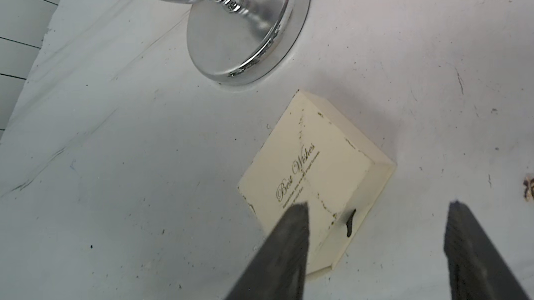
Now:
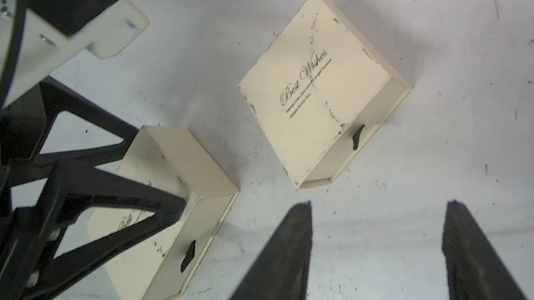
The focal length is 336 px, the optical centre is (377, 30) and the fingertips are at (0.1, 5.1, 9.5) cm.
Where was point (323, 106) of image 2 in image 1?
[315, 198]
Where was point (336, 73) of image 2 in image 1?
[325, 164]
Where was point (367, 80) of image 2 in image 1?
[352, 167]
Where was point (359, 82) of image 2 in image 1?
[346, 170]
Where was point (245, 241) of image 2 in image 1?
out of view
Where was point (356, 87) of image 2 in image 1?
[344, 175]
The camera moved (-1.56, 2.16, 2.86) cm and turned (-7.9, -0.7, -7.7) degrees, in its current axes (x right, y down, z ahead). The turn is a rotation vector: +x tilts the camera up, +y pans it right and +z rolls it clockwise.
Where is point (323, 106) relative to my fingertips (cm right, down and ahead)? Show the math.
In image 1: (315, 198)
Lens distortion: small, but non-square pixels can throw off triangulation
Estimated depth ~ 18.8 cm
Right of the camera ~ -3.0 cm
Down from the camera ~ 4.0 cm
Offset = (right, down, depth) - fingertips = (-3.0, 4.0, 18.8) - (0.1, 5.1, 9.5) = (-3.1, -1.1, 9.3) cm
Would closing now pinch that exact spot? no
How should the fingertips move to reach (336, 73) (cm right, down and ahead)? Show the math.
In image 1: (325, 164)
Lens distortion: small, but non-square pixels can throw off triangulation
Estimated depth ~ 19.1 cm
Right of the camera = (x - centre x) * depth / focal length = (336 - 377) * 19.1 / 336 = -2.3 cm
Down from the camera = (y - centre y) * depth / focal length = (73 - 30) * 19.1 / 336 = 2.4 cm
Offset = (right, down, depth) - fingertips = (-2.3, 2.4, 19.1) - (0.1, 5.1, 9.5) = (-2.4, -2.7, 9.6) cm
Would closing now pinch that exact spot? no
